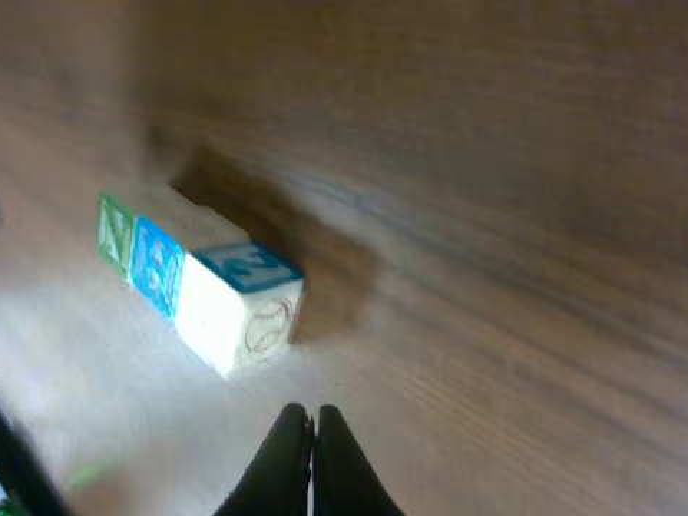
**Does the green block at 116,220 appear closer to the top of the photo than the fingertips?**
Yes.

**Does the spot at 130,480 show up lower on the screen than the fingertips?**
Yes.

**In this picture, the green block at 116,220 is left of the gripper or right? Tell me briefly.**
Left!

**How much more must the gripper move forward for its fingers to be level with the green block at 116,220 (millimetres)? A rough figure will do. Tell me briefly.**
Around 99 mm to go.

